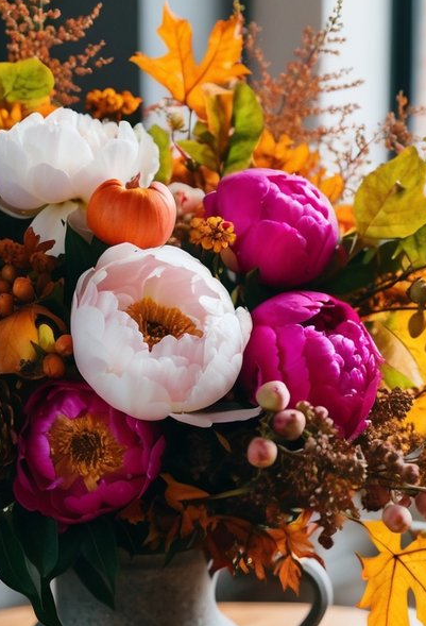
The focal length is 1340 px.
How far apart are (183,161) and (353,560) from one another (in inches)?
96.9

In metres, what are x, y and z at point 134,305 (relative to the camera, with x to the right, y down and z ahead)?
(-0.05, 0.00, 0.80)

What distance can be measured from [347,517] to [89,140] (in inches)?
11.6

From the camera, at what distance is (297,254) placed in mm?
878

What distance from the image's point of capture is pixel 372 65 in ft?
10.3

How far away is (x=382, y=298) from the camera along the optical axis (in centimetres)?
95

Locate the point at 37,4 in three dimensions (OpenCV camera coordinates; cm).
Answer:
(-13, -23, 98)

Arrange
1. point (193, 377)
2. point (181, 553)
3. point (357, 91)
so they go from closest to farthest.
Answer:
point (193, 377), point (181, 553), point (357, 91)

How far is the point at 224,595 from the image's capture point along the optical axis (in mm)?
3254

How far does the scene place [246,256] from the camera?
2.90ft

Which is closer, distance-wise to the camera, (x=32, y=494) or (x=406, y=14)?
(x=32, y=494)

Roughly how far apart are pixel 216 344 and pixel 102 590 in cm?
18

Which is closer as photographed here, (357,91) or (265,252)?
(265,252)

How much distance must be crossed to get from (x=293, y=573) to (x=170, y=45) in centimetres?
39

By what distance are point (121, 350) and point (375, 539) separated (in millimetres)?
233

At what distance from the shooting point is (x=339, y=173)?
102 centimetres

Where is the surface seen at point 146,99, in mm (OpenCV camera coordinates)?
(-145, -462, 2887)

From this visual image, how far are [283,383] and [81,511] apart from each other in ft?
0.48

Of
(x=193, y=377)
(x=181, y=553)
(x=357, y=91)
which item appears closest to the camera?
(x=193, y=377)

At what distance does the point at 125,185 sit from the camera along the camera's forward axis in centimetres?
88

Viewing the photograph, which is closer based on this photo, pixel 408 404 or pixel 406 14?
pixel 408 404

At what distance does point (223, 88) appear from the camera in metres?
1.05

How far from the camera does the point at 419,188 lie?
90cm
